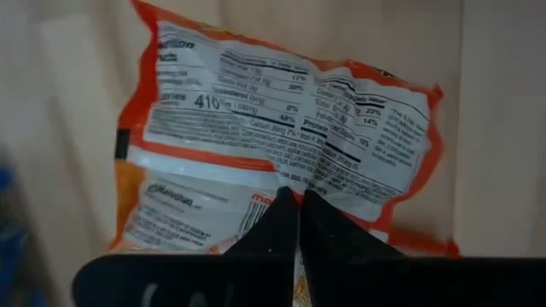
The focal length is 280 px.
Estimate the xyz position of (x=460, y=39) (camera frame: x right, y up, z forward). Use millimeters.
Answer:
(105, 66, 154)

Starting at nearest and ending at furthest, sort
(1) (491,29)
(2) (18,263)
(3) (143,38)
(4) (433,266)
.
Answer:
(4) (433,266), (1) (491,29), (3) (143,38), (2) (18,263)

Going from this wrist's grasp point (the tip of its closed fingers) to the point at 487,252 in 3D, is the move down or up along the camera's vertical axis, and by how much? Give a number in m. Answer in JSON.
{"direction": "down", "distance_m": 0.048}

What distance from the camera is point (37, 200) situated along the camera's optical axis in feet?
0.741

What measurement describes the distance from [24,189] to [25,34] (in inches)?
4.81

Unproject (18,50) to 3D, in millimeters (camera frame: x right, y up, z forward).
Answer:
(-179, 74, 191)

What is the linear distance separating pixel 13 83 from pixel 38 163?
6.1 centimetres

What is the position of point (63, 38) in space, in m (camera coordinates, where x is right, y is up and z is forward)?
(-0.143, 0.079, 0.185)

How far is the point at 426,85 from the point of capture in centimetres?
16.3

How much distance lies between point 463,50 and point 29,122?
0.299 m

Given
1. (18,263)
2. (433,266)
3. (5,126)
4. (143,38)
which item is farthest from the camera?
(18,263)

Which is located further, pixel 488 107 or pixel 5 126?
pixel 5 126

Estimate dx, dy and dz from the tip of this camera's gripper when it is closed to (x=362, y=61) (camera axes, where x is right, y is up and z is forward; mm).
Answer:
(42, 76, 55)

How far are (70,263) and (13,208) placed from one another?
0.217 ft

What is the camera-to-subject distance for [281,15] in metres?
0.164

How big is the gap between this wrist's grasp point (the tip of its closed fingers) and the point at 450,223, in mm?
135

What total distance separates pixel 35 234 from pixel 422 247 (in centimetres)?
31.4

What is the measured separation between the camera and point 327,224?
7.4 centimetres

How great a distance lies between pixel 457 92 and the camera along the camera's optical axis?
0.162m

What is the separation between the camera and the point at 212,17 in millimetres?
169

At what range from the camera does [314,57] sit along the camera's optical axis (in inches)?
6.61

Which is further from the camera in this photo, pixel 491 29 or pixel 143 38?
pixel 143 38

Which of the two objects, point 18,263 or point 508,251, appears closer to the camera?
point 508,251

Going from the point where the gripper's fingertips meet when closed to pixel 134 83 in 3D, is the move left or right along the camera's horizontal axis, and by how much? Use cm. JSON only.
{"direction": "left", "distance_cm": 10.6}

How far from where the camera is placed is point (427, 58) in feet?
0.523

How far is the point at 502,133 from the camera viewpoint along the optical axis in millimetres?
165

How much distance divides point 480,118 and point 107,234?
11.12 inches
